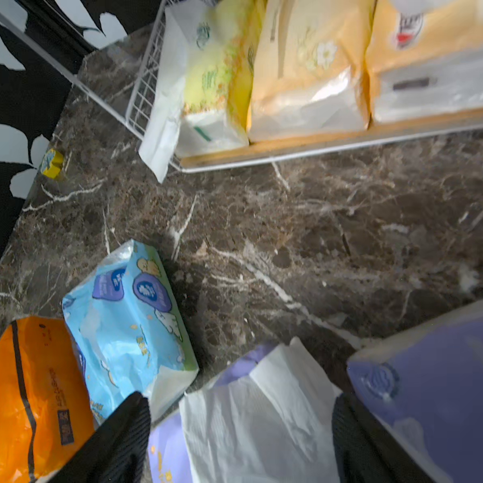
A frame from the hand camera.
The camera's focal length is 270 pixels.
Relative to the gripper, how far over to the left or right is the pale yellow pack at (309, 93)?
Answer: 0.043 m right.
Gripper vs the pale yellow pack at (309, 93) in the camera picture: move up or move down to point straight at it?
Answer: Up.
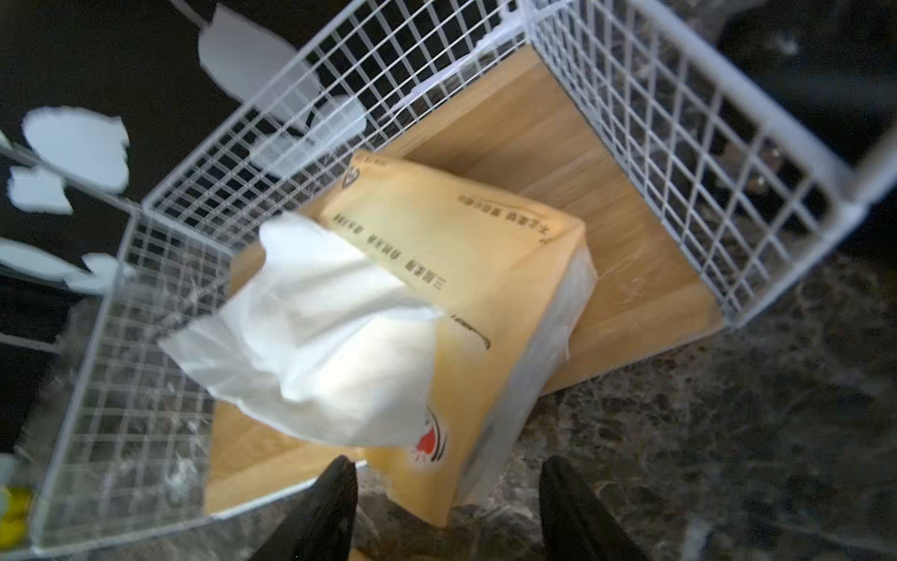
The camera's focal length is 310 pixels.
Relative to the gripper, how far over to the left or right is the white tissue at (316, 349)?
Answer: 0.046 m left.
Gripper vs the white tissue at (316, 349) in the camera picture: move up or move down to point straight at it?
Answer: Up.
